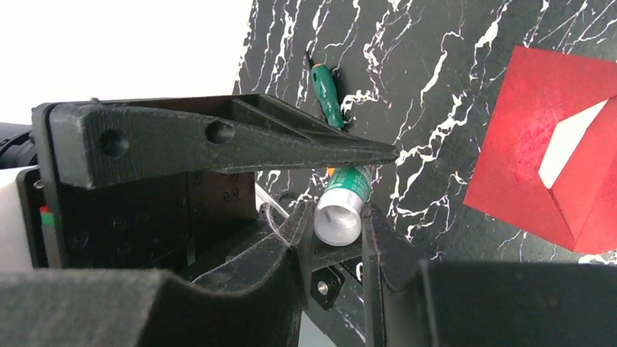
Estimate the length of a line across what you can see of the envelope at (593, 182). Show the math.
Real size ≈ 16.4 cm
Endpoints: (582, 252), (614, 62)
Size in pixels = √((614 − 582)² + (252 − 62)²) = 193 px
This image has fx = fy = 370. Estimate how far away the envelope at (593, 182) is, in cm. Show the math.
Depth = focal length × real size ÷ size in pixels = 370 × 16.4 ÷ 193 = 31.4 cm
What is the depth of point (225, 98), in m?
0.160
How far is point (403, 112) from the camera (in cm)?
42.8
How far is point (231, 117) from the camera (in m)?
0.165
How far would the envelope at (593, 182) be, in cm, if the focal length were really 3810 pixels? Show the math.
Depth = focal length × real size ÷ size in pixels = 3810 × 16.4 ÷ 193 = 323.8 cm
